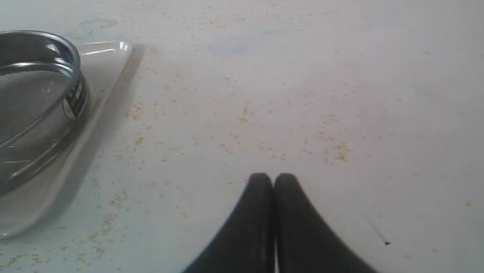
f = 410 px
[INFO] the white tray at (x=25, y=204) from gripper fingertips (meters): 0.285
[INFO] the sieve sideways correction (meters): left: 0.234
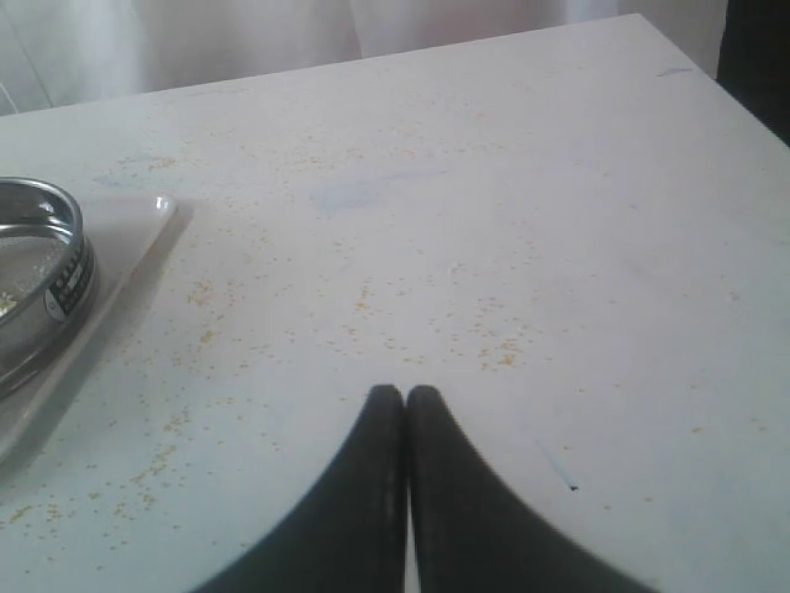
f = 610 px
[INFO] the white tray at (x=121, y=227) from gripper fingertips (meters): 0.413
[INFO] the sieve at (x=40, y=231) sideways correction (meters): left: 0.257
